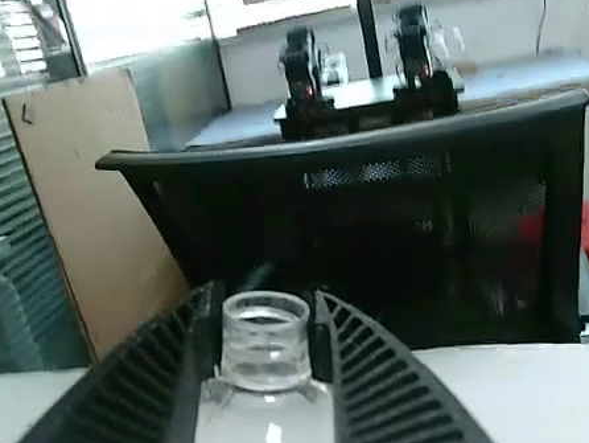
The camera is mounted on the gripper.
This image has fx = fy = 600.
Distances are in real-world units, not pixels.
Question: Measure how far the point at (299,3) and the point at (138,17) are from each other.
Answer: 0.66 metres

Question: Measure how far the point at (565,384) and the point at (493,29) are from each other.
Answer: 1.56 metres

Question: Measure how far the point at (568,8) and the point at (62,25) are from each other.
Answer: 1.41 metres

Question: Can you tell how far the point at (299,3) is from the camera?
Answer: 1.93 metres

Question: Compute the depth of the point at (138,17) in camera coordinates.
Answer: 1.44 metres

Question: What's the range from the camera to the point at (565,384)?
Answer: 0.46 metres

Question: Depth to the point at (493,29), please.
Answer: 1.80 metres

